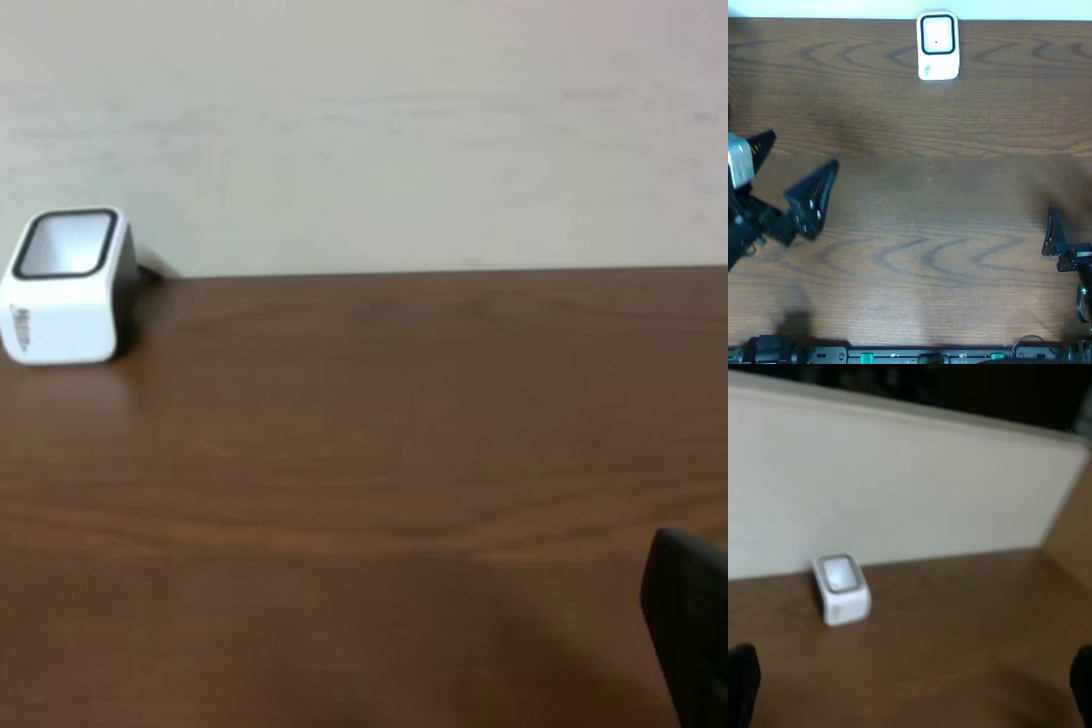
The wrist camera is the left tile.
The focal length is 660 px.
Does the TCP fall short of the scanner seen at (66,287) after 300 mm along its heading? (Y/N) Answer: Y
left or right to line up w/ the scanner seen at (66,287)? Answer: Left
